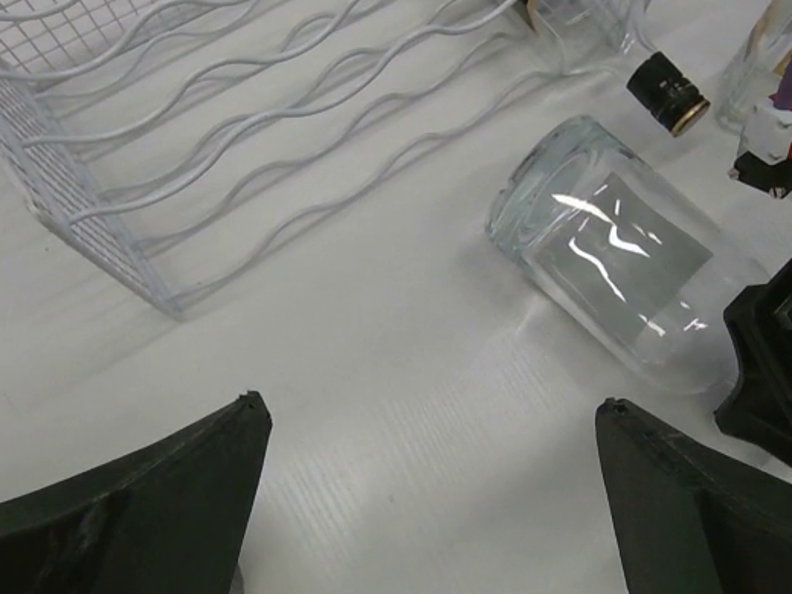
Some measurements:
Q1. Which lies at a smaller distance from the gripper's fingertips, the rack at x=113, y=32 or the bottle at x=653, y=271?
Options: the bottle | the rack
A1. the bottle

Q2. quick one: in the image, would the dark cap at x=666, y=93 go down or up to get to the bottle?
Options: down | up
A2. down

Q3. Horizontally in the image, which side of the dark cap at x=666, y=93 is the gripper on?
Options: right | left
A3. left

